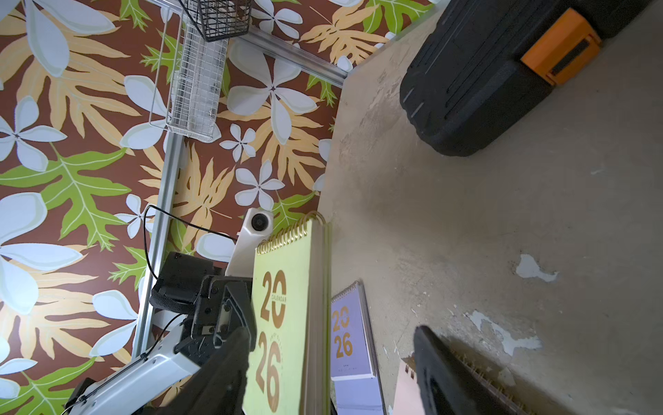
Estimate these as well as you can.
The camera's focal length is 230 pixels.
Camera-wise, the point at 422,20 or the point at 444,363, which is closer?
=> The point at 444,363
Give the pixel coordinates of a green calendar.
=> 286,323
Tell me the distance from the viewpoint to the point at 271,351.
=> 15.7 cm
